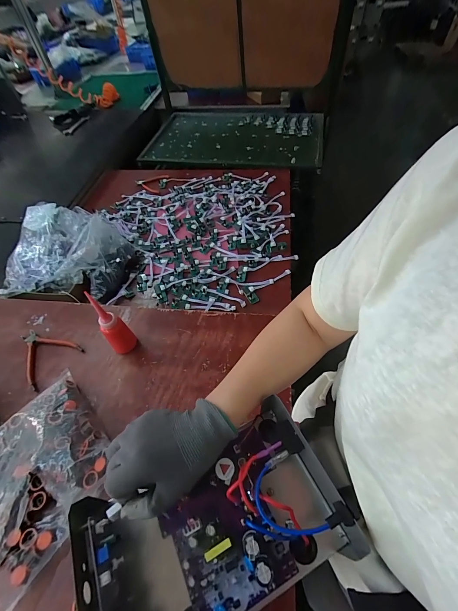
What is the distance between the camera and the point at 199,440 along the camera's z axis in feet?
0.892

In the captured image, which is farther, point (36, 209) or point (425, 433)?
point (36, 209)

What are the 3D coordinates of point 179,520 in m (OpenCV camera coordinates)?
(-0.051, 0.224, 0.284)

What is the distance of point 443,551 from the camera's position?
0.545ft

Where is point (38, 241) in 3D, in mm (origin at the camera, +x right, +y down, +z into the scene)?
(-532, -178, 764)

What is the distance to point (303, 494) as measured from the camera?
34.3cm

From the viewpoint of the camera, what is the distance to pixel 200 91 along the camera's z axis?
4.849 ft

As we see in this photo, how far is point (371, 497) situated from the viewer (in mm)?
233

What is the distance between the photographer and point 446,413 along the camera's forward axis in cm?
16.2

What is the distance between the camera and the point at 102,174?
116.6 centimetres

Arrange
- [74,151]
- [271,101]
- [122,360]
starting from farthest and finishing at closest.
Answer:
1. [271,101]
2. [74,151]
3. [122,360]

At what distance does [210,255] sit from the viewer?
2.707ft

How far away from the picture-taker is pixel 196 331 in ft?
1.904

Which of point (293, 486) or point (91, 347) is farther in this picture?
point (91, 347)

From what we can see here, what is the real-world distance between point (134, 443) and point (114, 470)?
28mm

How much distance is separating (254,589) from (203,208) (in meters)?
0.933

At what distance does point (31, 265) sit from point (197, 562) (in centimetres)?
77.9

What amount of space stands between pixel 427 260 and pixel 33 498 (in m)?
0.576

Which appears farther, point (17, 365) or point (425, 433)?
point (17, 365)

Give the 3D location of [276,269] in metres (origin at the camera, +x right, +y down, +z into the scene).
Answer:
(0.137, -0.104, 0.784)

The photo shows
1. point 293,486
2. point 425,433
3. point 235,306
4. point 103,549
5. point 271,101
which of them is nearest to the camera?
point 425,433

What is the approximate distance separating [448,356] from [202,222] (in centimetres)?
83.4

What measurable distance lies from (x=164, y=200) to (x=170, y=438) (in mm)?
929
